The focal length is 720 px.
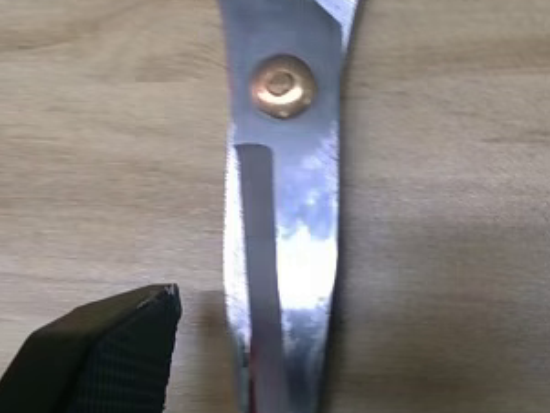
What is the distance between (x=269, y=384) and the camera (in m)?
0.112

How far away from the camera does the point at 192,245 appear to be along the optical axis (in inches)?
4.70

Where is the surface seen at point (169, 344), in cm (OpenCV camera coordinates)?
(-1.4, 1.9, 9.9)

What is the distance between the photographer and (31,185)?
12.8 cm

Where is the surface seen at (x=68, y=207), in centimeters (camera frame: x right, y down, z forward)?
(-3.4, 0.0, 12.6)

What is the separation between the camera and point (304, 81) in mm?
111

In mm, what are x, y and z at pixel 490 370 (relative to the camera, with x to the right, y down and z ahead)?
(33, 25, 106)

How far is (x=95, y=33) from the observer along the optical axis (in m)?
0.128

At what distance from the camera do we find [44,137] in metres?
0.129

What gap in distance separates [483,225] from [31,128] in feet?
0.254

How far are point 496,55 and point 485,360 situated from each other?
0.155 ft

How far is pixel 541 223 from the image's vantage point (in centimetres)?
10.6

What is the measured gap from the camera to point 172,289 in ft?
0.335

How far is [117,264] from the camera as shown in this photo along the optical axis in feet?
0.401

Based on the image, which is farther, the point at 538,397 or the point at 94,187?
the point at 94,187

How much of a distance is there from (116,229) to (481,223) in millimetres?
59

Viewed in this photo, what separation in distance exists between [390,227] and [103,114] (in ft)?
0.170

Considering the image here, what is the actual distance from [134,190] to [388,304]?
4.6 centimetres
